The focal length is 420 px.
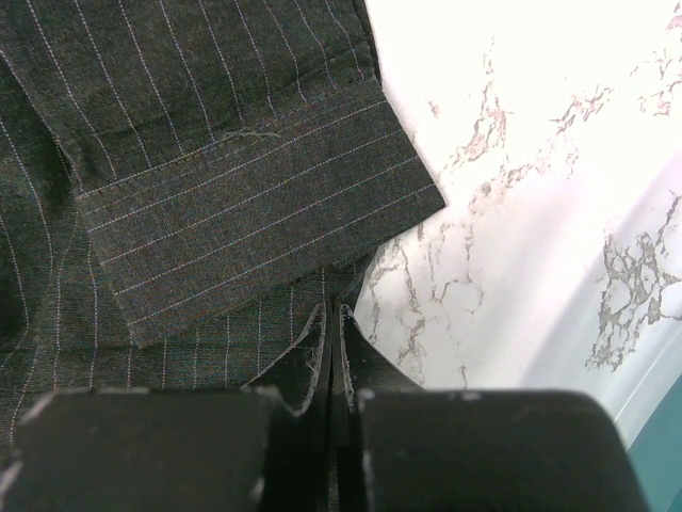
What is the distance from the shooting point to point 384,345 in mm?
154

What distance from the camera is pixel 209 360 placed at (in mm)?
148

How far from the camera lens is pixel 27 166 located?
0.133m

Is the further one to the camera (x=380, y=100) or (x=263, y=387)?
(x=380, y=100)

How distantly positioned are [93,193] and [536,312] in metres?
0.159

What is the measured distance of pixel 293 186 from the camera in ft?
0.469

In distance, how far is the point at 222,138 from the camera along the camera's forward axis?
0.140 metres

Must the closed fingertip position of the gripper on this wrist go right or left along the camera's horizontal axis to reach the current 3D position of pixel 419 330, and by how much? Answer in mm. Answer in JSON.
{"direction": "right", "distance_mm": 32}

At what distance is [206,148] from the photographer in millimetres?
139

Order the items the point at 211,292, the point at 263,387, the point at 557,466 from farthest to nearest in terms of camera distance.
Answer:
the point at 211,292
the point at 263,387
the point at 557,466

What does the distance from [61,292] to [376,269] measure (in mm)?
111

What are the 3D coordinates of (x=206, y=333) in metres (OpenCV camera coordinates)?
(-0.047, 0.027, 0.148)

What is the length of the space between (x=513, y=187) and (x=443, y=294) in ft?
0.156

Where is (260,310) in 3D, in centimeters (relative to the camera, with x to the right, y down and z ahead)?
(-2.8, 1.9, 14.9)

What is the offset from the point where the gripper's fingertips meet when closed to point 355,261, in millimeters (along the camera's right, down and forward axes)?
(8, -19, 2)

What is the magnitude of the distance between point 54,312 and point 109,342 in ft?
0.071

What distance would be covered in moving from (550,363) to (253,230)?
0.387ft

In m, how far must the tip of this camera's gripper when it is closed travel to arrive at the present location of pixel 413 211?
0.047

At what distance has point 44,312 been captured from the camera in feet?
0.471

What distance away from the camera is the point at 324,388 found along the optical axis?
78 millimetres

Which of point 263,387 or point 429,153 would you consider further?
point 429,153

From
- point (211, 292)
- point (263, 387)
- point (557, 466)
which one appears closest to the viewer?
point (557, 466)

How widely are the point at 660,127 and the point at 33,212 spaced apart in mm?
227

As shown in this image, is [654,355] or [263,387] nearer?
[263,387]

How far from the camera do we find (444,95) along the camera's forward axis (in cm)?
15.5

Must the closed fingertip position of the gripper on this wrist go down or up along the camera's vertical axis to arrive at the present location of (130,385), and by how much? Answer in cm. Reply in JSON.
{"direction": "down", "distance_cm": 2.4}

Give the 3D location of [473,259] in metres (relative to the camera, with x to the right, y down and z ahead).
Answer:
(0.050, 0.001, 0.154)
